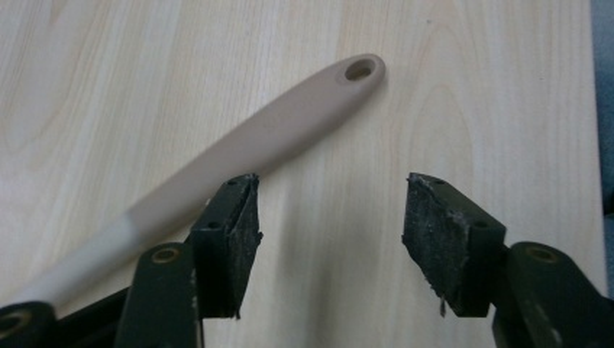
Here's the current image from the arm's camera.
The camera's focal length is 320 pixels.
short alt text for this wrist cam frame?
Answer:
Open gripper above a utensil handle
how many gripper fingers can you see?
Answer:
Two
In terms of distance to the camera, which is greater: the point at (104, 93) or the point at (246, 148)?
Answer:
The point at (104, 93).
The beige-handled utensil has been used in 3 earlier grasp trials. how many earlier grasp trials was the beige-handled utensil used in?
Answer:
3
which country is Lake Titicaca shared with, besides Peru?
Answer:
Lake Titicaca is shared between Peru and Bolivia.
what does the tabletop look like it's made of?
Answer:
Light wood or wood laminate
